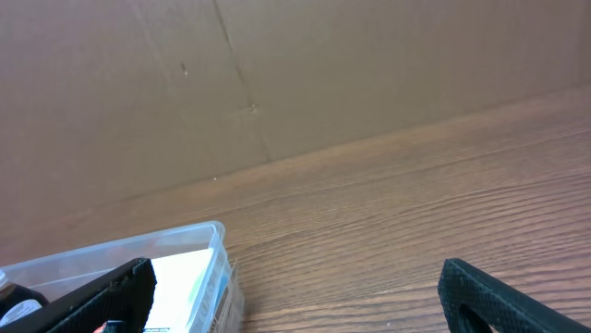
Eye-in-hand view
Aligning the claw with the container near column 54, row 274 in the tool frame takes 27 centimetres to the left and 18 centimetres down.
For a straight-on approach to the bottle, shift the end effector 30 centimetres to the left and 20 centimetres down.
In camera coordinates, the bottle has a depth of 33 centimetres.
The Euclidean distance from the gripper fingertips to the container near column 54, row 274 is 37 centimetres.
